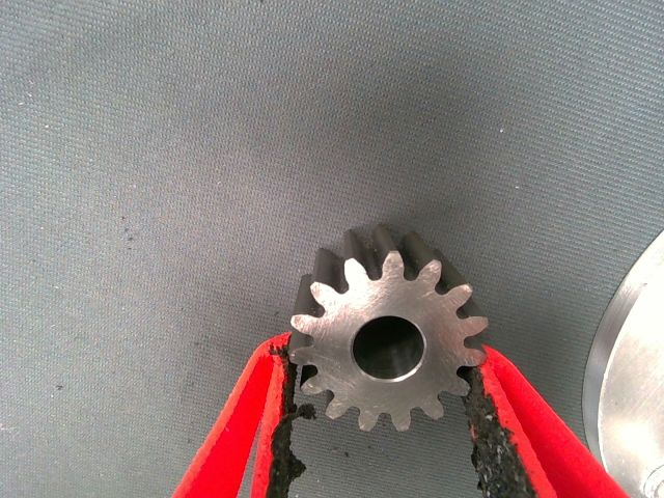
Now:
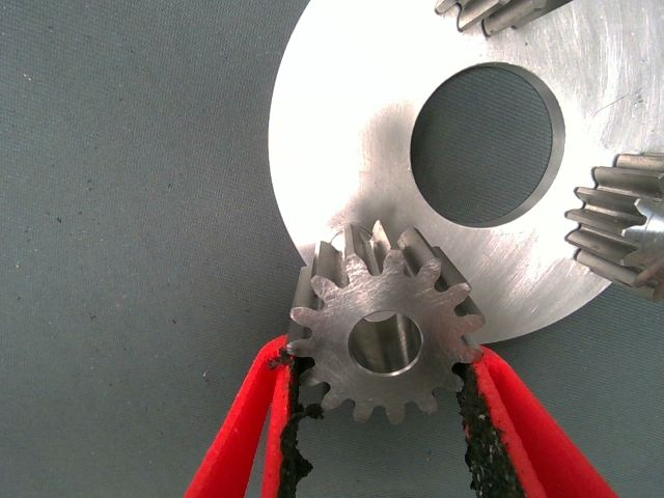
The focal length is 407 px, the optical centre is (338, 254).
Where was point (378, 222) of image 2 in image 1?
moved
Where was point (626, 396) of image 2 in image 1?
out of view
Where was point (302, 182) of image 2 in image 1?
[628, 417]
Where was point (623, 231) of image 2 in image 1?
out of view
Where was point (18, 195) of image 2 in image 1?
[310, 432]
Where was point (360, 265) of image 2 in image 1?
moved
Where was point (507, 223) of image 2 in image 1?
out of view
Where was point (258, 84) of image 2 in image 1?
[588, 319]
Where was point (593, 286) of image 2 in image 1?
out of view
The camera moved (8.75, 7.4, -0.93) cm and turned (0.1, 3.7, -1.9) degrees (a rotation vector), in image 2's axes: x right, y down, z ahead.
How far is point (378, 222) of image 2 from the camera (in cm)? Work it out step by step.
Same point in image 1: it moved, so can't triangulate
Depth ≈ 10.9 cm
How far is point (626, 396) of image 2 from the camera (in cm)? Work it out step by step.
Same point in image 1: out of view, so can't triangulate
Depth ≈ 17.1 cm
